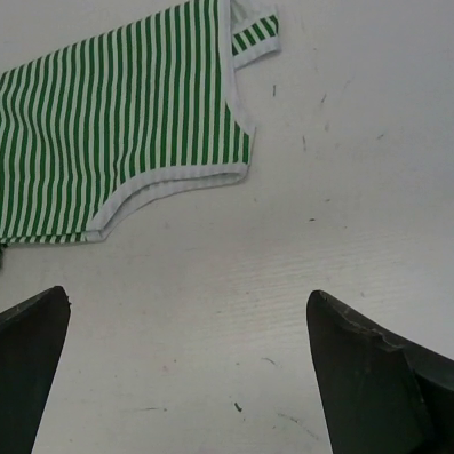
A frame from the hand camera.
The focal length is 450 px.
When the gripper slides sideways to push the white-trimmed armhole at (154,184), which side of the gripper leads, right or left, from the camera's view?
Left.
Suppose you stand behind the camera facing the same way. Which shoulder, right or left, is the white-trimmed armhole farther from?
Right.
